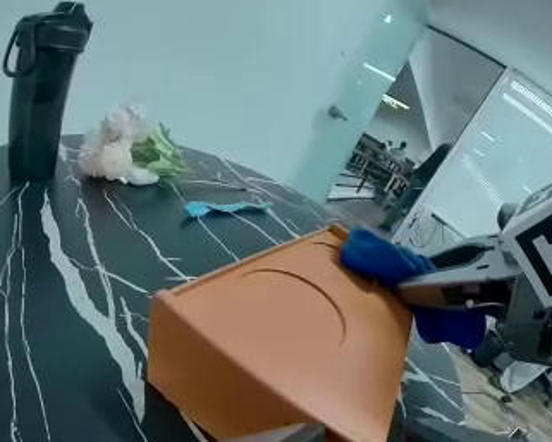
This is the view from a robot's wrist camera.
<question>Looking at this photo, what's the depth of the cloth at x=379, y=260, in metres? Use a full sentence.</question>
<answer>The distance from the camera to the cloth at x=379, y=260 is 0.234 m.</answer>
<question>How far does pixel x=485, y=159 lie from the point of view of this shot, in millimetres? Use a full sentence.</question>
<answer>Pixel x=485, y=159 sits 2050 mm from the camera.</answer>
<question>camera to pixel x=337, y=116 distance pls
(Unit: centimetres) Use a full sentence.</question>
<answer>In this image, the depth of pixel x=337, y=116 is roughly 214.5 cm.</answer>
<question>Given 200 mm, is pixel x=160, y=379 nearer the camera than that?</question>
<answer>yes</answer>
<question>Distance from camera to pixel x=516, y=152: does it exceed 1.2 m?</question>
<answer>yes</answer>
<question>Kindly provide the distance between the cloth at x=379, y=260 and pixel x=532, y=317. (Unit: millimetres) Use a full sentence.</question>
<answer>In the real scene, the cloth at x=379, y=260 and pixel x=532, y=317 are separated by 145 mm, point to point.</answer>
